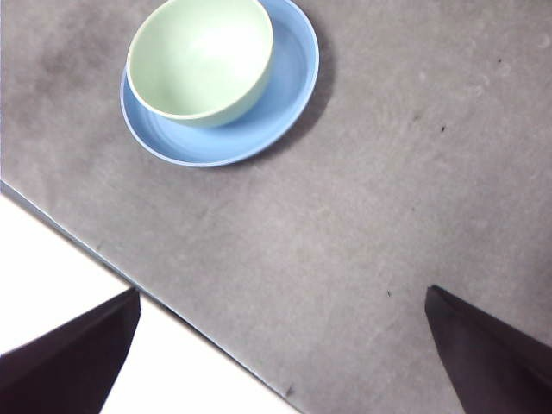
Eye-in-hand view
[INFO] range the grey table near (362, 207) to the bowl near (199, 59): 8.9 in
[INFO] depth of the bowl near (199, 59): 15.8 in
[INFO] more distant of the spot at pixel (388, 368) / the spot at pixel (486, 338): the spot at pixel (388, 368)
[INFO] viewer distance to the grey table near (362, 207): 13.0 in
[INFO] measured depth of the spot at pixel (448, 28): 14.4 in
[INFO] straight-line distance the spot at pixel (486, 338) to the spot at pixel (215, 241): 11.0 in
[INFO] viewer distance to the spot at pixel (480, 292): 11.6 in
